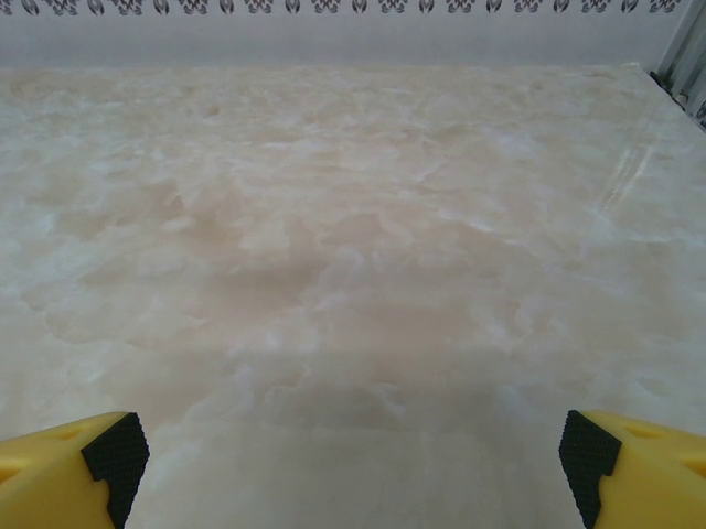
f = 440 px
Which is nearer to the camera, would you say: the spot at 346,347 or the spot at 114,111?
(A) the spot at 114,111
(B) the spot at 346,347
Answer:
(B) the spot at 346,347
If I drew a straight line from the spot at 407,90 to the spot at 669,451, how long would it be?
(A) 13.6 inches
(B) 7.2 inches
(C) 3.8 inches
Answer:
(A) 13.6 inches
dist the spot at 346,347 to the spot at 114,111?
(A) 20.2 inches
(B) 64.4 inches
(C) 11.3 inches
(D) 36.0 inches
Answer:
(C) 11.3 inches
